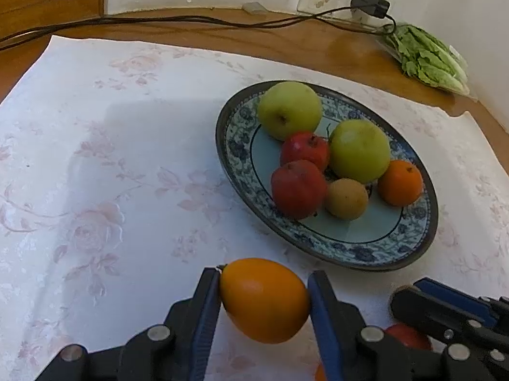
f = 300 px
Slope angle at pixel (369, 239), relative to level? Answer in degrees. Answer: 9°
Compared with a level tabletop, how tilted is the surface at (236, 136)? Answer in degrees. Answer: 27°
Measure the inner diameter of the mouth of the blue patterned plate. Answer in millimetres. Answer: 165 mm
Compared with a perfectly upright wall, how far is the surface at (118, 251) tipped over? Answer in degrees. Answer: 90°
